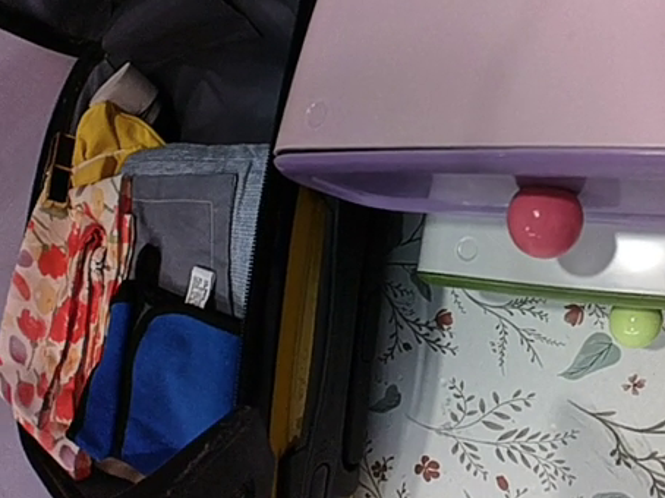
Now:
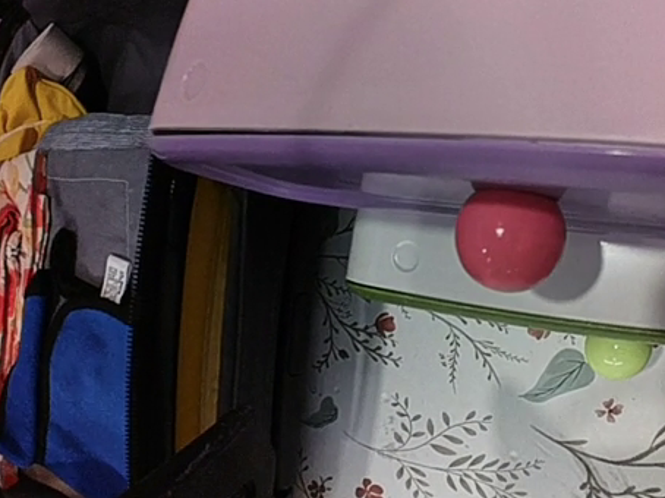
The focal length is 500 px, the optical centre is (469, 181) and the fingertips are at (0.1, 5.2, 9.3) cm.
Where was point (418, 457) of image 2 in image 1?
[471, 433]
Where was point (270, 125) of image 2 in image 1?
[377, 145]
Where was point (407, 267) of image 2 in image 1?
[468, 257]
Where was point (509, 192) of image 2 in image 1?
[543, 188]
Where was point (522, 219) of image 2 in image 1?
[552, 205]
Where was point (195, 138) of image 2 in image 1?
[315, 155]
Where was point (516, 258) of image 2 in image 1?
[549, 233]
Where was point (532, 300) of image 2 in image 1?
[563, 277]
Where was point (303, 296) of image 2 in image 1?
[375, 295]
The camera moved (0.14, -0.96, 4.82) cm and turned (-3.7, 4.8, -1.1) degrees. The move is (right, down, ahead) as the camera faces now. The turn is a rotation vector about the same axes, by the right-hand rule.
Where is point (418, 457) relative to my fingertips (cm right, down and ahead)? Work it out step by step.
Same point in image 1: (471, 433)
Lens distortion: too large to triangulate
Depth: about 21.9 cm
Right of the camera: about -2.5 cm
Down from the camera: about 13.6 cm
From the fingertips = (right, down, depth) - fingertips = (-2.5, 13.6, 21.9) - (0.1, 5.2, 9.3) = (-2.6, 8.4, 12.6) cm
Would the fingertips close on that exact spot? no
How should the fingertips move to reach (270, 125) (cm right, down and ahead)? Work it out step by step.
Same point in image 1: (377, 145)
Lens distortion: too large to triangulate
Depth: about 9.1 cm
Right of the camera: about -3.9 cm
Down from the camera: about -1.1 cm
From the fingertips = (right, down, depth) - fingertips = (-3.9, -1.1, 9.1) - (0.1, 5.2, 9.3) = (-4.0, -6.3, -0.2) cm
Would the fingertips close on that exact spot? no
